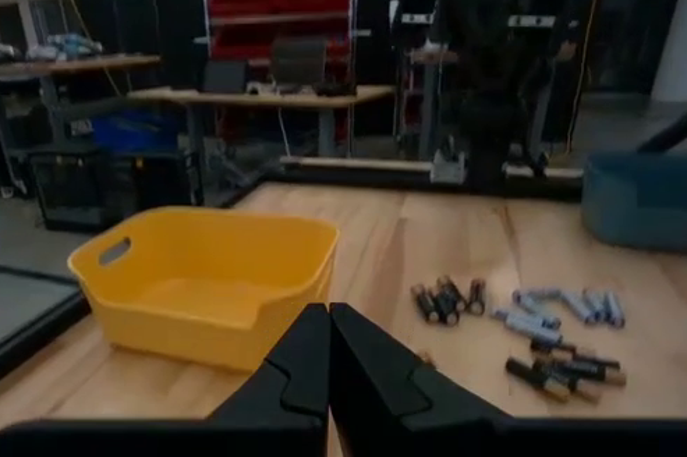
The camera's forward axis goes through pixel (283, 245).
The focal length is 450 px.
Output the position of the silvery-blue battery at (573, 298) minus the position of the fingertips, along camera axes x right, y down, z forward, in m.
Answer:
(0.252, 0.029, 0.295)
